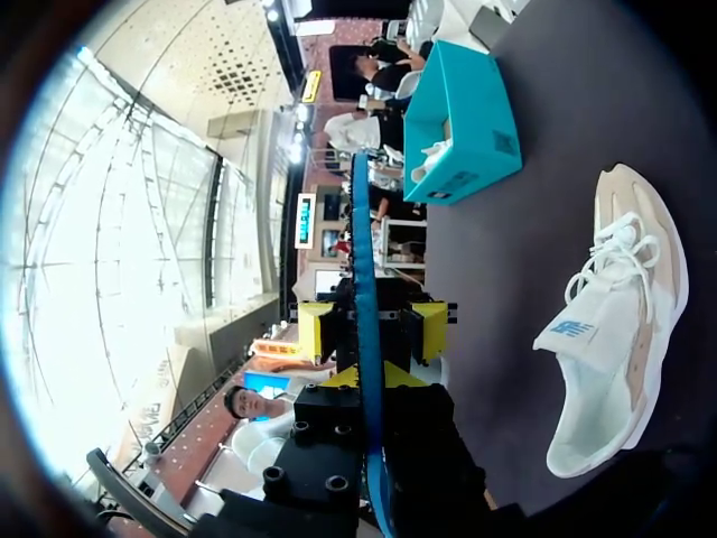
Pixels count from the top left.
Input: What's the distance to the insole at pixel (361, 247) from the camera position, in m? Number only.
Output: 0.09
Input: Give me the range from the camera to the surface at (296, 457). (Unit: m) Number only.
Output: 0.05
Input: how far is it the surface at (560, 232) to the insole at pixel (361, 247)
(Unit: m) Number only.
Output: 0.32
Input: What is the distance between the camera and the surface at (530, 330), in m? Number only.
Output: 0.32
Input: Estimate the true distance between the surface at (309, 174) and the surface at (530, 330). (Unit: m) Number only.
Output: 7.13
